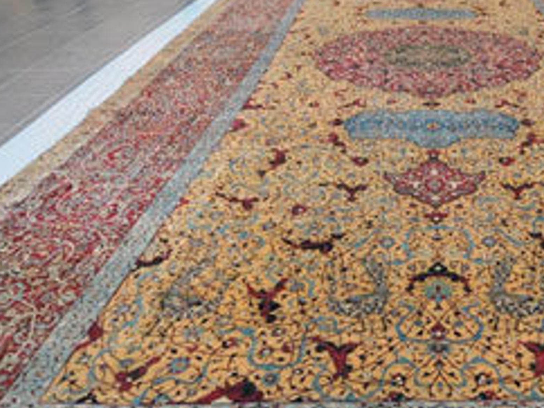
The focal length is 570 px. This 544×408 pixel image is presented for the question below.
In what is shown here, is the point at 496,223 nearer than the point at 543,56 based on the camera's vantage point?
Yes

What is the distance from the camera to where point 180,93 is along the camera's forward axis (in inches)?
144

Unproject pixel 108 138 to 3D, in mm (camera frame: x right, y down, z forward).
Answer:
(-753, -311, 3168)

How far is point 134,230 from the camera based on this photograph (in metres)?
2.40

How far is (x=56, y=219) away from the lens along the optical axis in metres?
2.53

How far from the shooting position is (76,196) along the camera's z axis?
8.79 feet

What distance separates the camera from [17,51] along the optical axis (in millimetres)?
4818

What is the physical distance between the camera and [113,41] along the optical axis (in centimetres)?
490

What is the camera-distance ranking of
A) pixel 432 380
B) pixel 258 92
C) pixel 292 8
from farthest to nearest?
pixel 292 8 > pixel 258 92 > pixel 432 380

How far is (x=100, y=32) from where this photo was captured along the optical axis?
5174mm

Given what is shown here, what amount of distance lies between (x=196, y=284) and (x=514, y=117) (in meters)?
1.95

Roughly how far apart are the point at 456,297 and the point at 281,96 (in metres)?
1.98

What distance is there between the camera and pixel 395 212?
90.6 inches

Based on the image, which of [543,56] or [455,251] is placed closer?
[455,251]

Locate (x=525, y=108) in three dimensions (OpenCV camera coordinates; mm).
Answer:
(1442, -551, 3039)

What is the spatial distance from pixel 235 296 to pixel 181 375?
0.36 meters

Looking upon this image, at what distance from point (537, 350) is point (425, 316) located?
37 centimetres

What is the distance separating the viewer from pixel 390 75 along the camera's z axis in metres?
3.64

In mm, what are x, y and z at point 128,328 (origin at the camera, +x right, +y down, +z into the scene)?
(-414, 395, 1920)

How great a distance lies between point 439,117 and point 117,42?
2.80 meters

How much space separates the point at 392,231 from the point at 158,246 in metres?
0.87

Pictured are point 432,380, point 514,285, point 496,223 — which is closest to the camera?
point 432,380

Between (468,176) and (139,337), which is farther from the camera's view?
(468,176)
